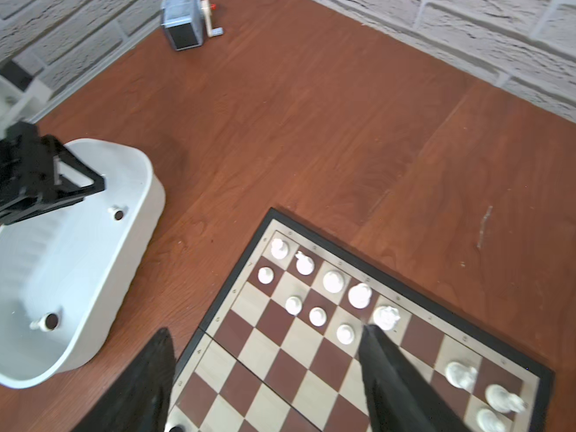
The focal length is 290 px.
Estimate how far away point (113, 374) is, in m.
0.320
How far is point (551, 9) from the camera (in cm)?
32.2
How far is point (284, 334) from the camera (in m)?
0.296
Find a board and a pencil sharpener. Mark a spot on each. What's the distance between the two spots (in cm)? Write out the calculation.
Board: at (267, 382), depth: about 28.1 cm
Pencil sharpener: at (186, 11), depth: about 50.4 cm
Difference in the image plane: about 46.8 cm
Depth difference = 50.4 - 28.1 = 22.3 cm
Straight-line distance = sqrt(difference in the image plane^2 + depth difference^2) = sqrt(46.8^2 + 22.3^2) = 51.8 cm
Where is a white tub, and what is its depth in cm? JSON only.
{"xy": [58, 262], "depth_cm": 38.9}
